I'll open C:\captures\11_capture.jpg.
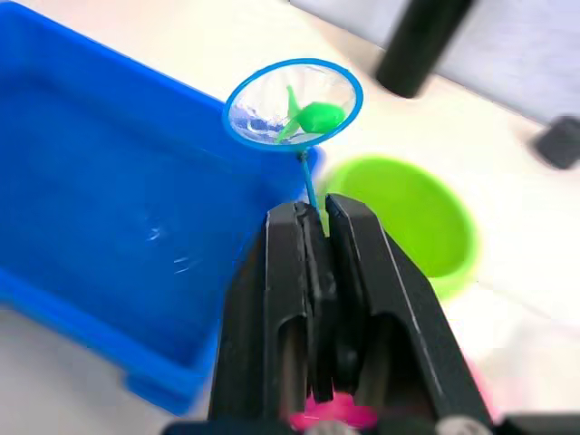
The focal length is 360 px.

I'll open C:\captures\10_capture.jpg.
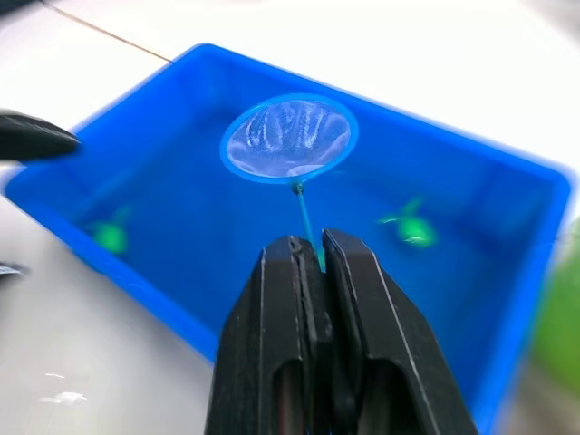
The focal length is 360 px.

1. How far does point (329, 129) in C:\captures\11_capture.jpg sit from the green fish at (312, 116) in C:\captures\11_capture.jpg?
The 3D distance between the green fish at (312, 116) in C:\captures\11_capture.jpg and point (329, 129) in C:\captures\11_capture.jpg comes to 1.1 cm.
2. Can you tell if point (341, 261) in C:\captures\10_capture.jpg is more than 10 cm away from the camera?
no
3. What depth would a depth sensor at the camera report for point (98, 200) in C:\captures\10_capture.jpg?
The distance between the lens and point (98, 200) in C:\captures\10_capture.jpg is 26.5 cm.
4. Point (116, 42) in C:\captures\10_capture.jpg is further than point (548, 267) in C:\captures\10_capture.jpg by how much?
The distance from the camera to point (116, 42) in C:\captures\10_capture.jpg minus the distance to point (548, 267) in C:\captures\10_capture.jpg comes out to 28.6 cm.
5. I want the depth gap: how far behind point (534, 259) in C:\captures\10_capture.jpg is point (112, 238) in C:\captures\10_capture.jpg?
Seen from the camera, point (112, 238) in C:\captures\10_capture.jpg lies further off than point (534, 259) in C:\captures\10_capture.jpg by about 8.1 cm.
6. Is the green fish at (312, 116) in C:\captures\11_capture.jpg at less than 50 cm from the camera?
yes
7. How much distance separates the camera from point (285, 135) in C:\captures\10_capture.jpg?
The camera is separated from point (285, 135) in C:\captures\10_capture.jpg by 19.9 cm.
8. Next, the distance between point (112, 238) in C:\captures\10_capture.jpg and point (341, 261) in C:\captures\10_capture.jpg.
distance from point (112, 238) in C:\captures\10_capture.jpg to point (341, 261) in C:\captures\10_capture.jpg is roughly 22.0 cm
